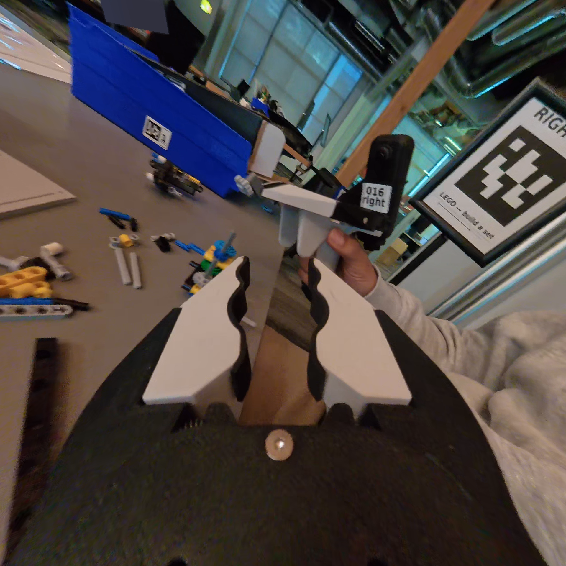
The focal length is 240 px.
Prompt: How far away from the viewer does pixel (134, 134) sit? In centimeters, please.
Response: 38.4

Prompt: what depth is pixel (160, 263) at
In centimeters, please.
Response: 21.8

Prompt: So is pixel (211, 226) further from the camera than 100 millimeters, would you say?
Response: Yes.

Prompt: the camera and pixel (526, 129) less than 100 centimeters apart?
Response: Yes.

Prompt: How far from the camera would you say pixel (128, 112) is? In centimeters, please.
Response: 36.6

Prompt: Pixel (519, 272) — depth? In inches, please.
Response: 88.3

